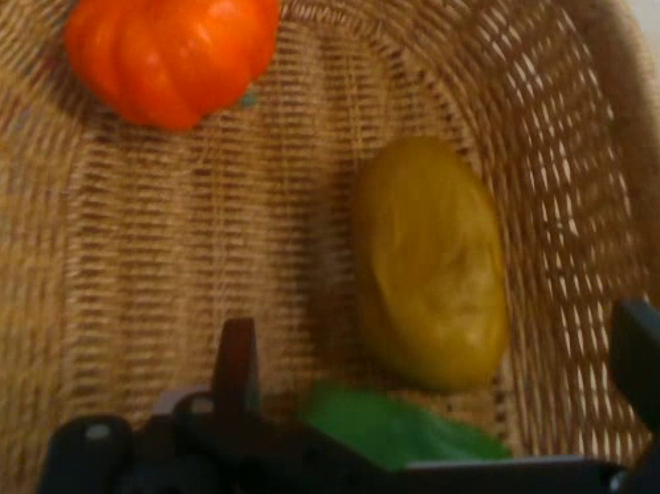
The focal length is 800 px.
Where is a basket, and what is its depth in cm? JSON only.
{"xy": [3, 318], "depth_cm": 29.4}
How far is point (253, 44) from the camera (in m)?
0.29
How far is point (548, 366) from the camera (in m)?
0.31
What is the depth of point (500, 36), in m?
0.34
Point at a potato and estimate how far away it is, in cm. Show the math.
Location: (430, 265)
Edges: (421, 137), (438, 389)
Apparent span = √((438 - 421)² + (389 - 137)²) = 253 px
True span ≈ 9.0 cm
Distance = focal length × true span / apparent span = 800 × 9.0 / 253 = 28.5 cm
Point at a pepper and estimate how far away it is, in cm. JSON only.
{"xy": [392, 428], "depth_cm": 24.5}
